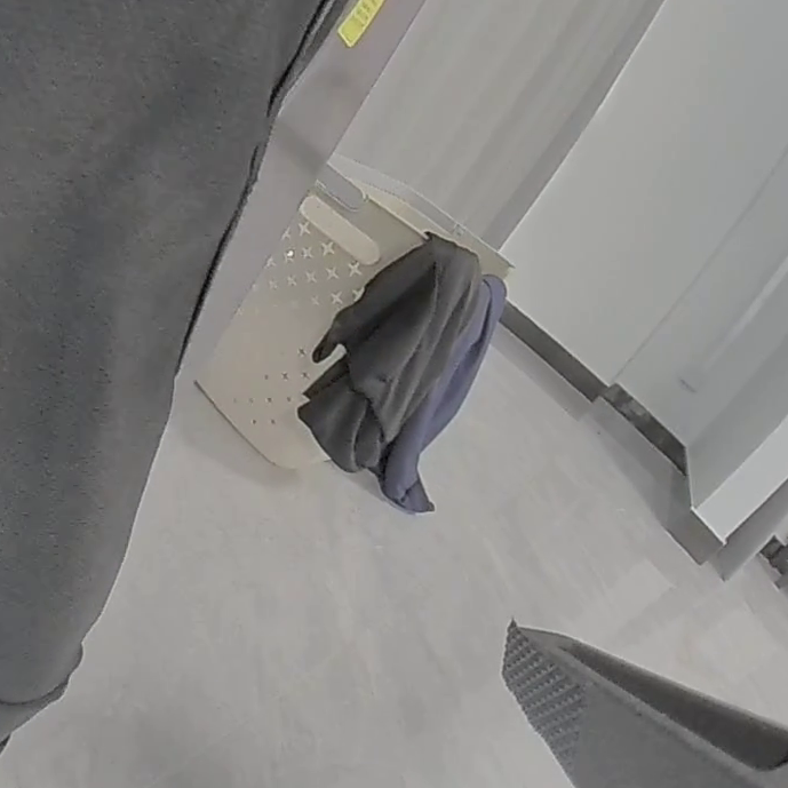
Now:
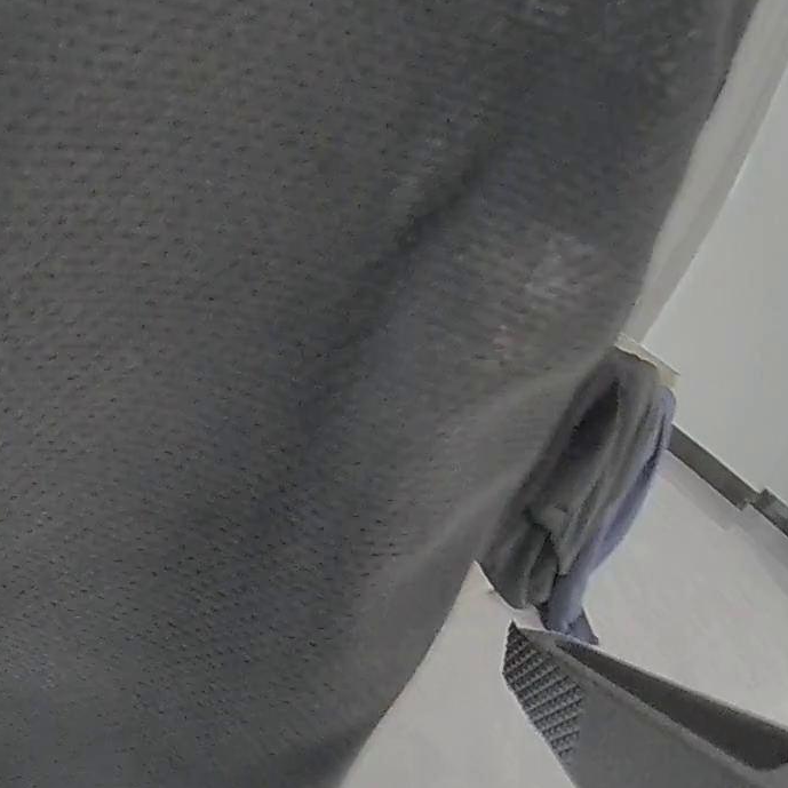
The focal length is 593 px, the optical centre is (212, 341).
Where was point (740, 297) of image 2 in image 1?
[600, 206]
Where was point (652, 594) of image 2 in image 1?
[492, 468]
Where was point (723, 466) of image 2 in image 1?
[580, 363]
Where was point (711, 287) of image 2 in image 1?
[574, 195]
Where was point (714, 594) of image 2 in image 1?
[556, 474]
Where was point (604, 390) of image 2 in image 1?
[421, 274]
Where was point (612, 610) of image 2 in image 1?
[450, 479]
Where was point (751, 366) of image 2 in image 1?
[607, 271]
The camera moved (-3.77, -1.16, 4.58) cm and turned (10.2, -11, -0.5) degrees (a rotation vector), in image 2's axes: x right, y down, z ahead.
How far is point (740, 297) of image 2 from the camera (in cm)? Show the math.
Match in image 1: (600, 206)
Lens distortion: too large to triangulate
Estimated depth ≈ 165.0 cm
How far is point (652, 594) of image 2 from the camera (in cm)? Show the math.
Match in image 1: (492, 468)
Lens distortion: too large to triangulate
Estimated depth ≈ 85.9 cm
